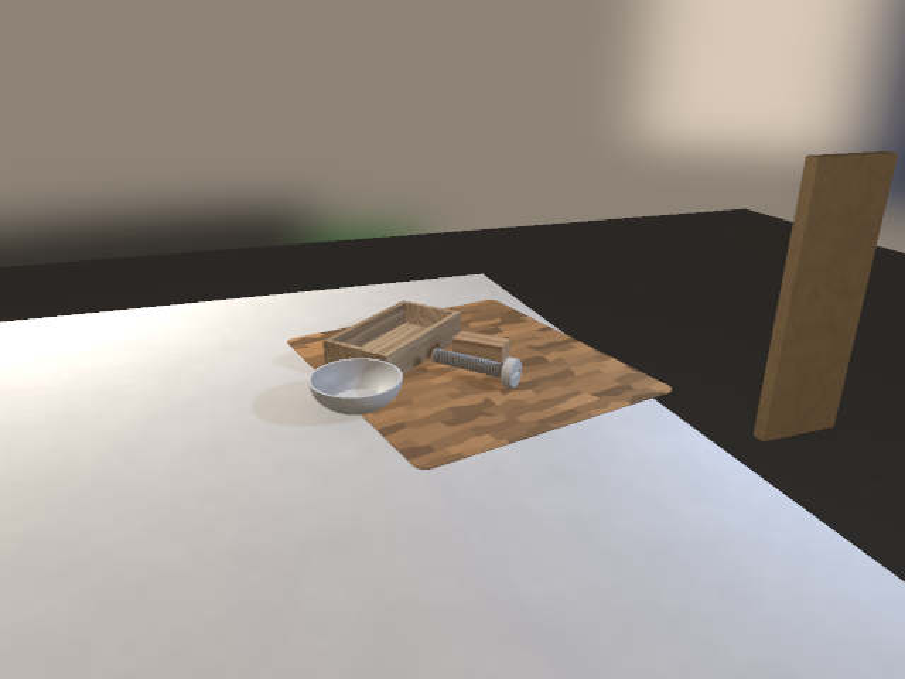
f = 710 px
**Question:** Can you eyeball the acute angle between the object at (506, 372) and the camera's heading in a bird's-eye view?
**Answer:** 61 degrees

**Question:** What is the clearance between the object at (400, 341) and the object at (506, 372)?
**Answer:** 2.5 cm

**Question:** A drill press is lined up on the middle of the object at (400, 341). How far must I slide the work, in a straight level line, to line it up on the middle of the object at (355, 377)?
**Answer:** 16.5 cm

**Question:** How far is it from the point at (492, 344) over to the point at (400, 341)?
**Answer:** 15.3 cm

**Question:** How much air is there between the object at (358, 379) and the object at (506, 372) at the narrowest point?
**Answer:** 7.7 cm

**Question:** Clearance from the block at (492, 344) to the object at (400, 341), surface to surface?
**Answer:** 3.3 cm

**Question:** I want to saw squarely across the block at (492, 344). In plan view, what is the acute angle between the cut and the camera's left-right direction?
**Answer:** 66 degrees

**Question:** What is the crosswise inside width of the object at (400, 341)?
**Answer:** 8.7 cm

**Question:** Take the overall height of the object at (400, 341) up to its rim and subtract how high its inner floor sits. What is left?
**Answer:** 3.3 cm

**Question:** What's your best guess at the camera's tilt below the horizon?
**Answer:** 22 degrees

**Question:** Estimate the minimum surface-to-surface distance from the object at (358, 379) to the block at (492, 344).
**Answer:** 11.3 cm

